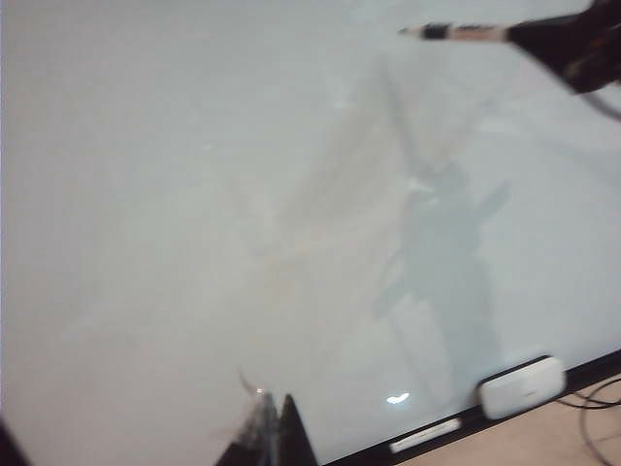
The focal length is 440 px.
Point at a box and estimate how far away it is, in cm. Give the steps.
Pixel: (523, 387)
Edge pixels: (479, 405), (565, 371)
Size in the image = √((565 − 479)² + (405 − 371)²) = 92 px
Real size ≈ 14.0 cm
Depth = focal length × real size ÷ size in the image = 440 × 14.0 ÷ 92 = 67.0 cm
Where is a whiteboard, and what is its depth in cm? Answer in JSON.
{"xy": [195, 194], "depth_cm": 50.6}
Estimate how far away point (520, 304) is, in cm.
64.0
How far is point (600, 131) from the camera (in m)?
0.58
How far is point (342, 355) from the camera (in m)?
0.61
